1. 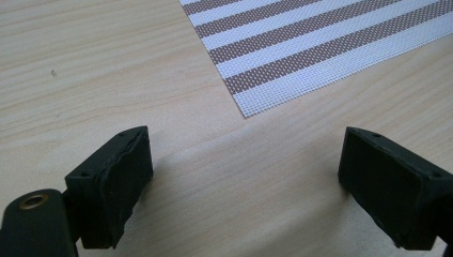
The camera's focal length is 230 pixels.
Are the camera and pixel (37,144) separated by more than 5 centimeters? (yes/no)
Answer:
yes
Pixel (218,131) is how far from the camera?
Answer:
11.2 centimeters
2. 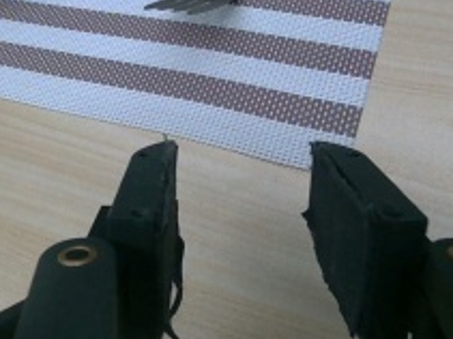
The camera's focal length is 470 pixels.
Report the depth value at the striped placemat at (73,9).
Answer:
19.3 centimeters
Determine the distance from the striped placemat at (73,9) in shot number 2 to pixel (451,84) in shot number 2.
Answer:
15.0 centimeters
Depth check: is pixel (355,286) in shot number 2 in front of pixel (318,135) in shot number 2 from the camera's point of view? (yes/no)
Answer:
yes
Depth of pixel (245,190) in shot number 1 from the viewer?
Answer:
9.9 centimeters
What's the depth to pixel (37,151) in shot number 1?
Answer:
10.7 centimeters
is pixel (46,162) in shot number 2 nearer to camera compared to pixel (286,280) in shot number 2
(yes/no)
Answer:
no
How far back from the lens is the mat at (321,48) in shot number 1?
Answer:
13.6 centimeters
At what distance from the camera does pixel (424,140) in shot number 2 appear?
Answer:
14.8 centimeters
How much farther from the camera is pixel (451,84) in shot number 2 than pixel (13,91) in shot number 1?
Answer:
3.1 centimeters
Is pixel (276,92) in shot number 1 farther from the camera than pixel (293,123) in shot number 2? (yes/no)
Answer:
no
